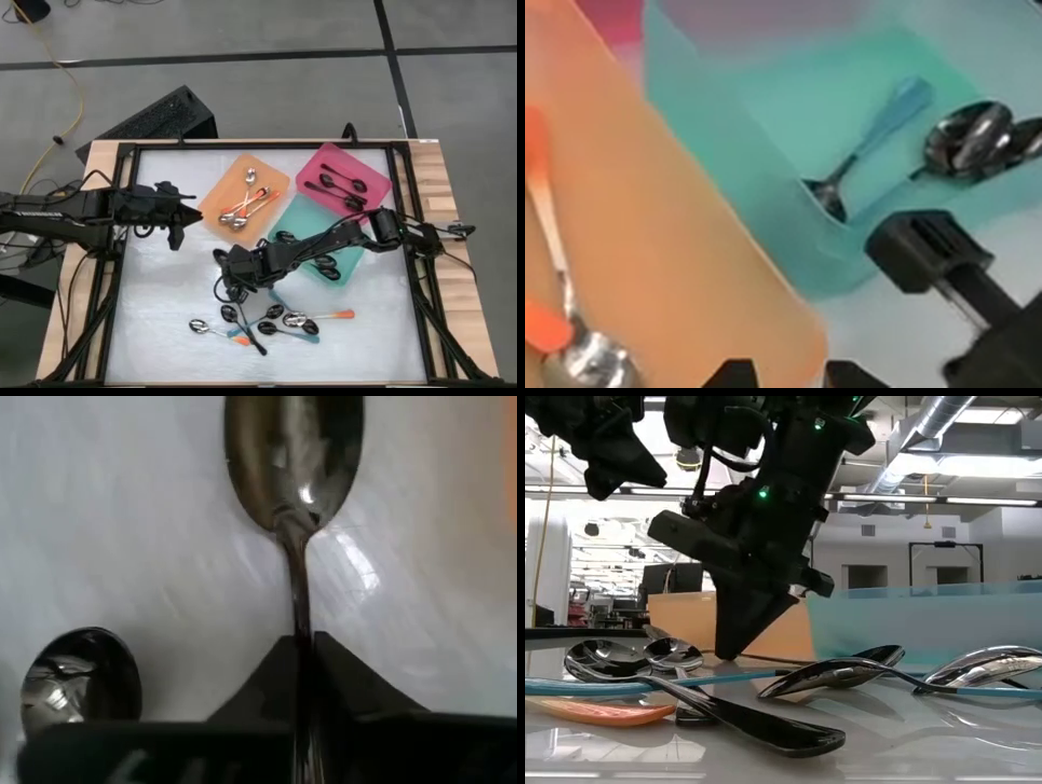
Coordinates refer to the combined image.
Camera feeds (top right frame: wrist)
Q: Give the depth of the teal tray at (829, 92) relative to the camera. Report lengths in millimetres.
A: 480 mm
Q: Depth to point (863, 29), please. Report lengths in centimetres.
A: 52.7 cm
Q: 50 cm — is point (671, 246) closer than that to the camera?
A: Yes
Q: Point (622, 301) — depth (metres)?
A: 0.330 m
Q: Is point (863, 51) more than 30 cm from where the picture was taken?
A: Yes
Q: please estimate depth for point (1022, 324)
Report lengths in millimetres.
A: 246 mm
